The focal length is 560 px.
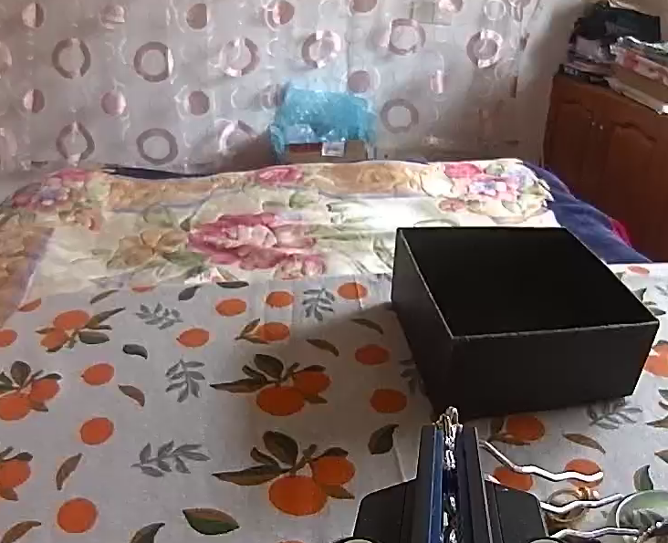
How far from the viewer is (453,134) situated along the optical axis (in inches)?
87.03

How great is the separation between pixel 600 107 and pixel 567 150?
0.285 m

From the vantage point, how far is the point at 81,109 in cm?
191.0

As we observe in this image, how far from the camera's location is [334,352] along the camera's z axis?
1.130ft

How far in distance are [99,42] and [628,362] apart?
80.76 inches

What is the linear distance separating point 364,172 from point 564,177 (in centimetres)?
115.4

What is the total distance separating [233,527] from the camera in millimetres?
230

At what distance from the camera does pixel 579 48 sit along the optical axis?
6.743 feet

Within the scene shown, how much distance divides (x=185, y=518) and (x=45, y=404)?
0.407 feet

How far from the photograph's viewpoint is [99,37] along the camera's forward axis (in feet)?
5.915

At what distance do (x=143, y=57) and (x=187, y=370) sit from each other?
186.6cm

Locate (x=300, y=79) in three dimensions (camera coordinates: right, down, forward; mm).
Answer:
(-147, -726, 2060)

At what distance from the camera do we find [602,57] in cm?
193.0

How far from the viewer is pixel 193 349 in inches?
13.55

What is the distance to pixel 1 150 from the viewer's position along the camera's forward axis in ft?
6.202

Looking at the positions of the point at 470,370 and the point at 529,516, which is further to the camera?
the point at 470,370

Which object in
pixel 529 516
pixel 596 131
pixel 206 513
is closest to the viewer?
pixel 529 516

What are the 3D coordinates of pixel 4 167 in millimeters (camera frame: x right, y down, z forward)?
(-1326, -415, 1923)

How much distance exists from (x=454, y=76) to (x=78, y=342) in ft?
6.674

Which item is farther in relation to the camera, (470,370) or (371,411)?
(371,411)

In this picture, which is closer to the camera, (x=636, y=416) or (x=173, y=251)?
(x=636, y=416)

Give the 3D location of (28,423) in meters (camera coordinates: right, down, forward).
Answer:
(-0.179, 0.081, 0.279)

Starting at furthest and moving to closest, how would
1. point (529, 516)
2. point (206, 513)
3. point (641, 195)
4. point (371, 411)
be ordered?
point (641, 195) > point (371, 411) > point (206, 513) > point (529, 516)
